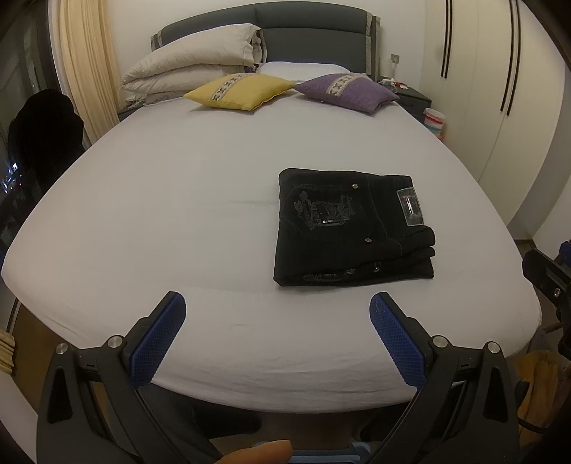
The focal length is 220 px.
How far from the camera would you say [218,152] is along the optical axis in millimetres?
594

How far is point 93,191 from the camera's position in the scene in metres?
0.54

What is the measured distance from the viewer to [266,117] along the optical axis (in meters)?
0.78

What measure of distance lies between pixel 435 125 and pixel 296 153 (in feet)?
6.08

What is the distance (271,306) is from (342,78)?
112.3cm

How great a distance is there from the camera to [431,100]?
161.0cm

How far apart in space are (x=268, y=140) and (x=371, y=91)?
2.134 ft

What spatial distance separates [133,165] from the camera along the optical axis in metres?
0.62

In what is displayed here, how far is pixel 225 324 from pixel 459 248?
0.42 m

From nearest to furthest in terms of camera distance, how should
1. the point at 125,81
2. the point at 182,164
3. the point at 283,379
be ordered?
the point at 283,379, the point at 182,164, the point at 125,81

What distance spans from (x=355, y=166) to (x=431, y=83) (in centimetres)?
234.9

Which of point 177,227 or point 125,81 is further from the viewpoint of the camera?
point 125,81

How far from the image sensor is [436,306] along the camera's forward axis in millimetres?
257

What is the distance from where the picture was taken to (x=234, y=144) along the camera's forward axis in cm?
61.6

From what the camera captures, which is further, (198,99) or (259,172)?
(198,99)

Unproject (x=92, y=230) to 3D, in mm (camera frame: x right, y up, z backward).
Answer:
(-500, 7, -415)

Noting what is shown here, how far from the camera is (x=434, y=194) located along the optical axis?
1.413ft

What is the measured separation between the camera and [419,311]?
0.26 metres

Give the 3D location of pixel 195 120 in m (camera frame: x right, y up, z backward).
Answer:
(-0.403, 0.505, -0.852)

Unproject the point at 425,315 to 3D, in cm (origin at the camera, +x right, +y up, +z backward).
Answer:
(19.8, -11.7, -25.1)

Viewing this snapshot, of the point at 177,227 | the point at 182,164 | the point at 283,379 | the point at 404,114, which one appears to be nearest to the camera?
the point at 283,379

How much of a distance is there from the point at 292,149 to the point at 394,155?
29.5 centimetres

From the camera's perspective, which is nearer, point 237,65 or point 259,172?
point 259,172
